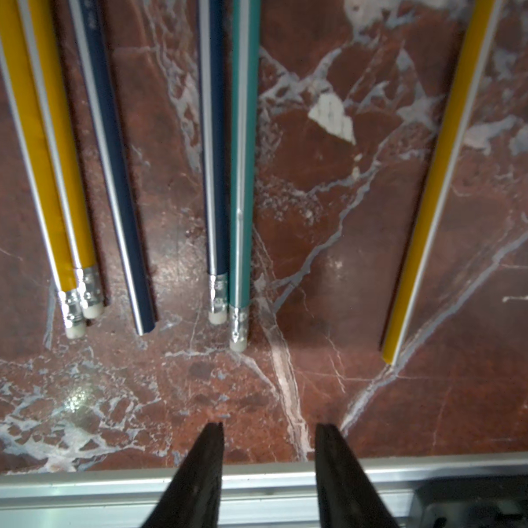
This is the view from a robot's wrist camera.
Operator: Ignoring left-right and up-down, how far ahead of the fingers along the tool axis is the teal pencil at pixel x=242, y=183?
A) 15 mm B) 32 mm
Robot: B) 32 mm
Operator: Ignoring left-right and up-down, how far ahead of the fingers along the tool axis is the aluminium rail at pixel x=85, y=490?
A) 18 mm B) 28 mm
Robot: B) 28 mm
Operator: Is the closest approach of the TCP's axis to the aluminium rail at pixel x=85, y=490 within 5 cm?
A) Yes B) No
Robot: B) No
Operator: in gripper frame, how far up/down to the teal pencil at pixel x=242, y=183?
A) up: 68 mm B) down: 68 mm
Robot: A) up: 68 mm
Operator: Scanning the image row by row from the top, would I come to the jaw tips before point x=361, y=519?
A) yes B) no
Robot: A) yes
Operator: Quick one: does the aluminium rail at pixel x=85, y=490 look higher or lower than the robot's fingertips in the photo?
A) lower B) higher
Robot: A) lower
